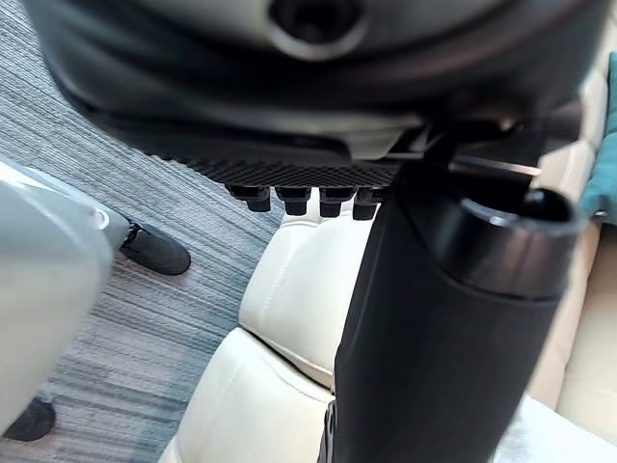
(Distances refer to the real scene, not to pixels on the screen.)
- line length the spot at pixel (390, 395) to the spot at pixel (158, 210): 23.5 inches.
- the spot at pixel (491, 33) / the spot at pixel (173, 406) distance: 29.5 inches.
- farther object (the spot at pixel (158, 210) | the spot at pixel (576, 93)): The spot at pixel (158, 210).
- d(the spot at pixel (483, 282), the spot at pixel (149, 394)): 27.6 inches.
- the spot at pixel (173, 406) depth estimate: 23.9 inches.
